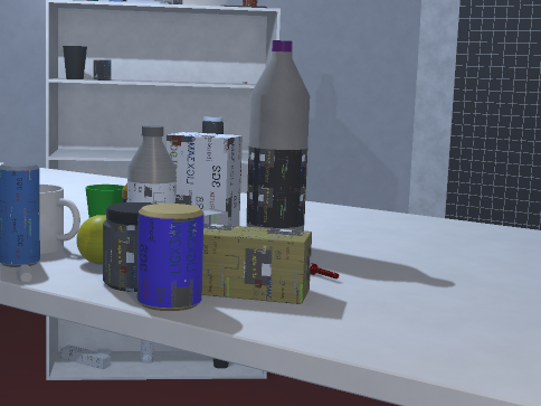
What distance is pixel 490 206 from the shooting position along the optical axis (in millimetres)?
2401

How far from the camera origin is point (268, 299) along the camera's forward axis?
94.5 cm

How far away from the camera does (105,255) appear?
0.967 meters

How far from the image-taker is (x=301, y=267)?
0.932 m

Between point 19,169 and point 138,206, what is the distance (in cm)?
17.2

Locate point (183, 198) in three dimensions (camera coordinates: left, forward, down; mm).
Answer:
(130, 1200, -7)

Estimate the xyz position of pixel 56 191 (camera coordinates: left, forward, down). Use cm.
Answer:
(30.5, 113.4, -1.6)

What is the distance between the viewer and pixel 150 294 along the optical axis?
2.917 feet

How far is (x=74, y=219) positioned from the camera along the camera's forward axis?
1129mm

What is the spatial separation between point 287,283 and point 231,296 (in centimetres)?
7.0

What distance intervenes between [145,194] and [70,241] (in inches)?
8.04

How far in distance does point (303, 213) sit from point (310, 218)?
28.1cm

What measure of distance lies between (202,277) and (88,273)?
0.175m

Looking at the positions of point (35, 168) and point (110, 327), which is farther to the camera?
point (35, 168)

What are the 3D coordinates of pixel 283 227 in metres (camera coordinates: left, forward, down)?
(-0.019, 1.178, 0.036)

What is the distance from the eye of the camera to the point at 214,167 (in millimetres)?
1178

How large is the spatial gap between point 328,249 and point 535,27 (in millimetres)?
1357

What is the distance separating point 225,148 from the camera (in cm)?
116.8

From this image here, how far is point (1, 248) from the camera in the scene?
104.9cm
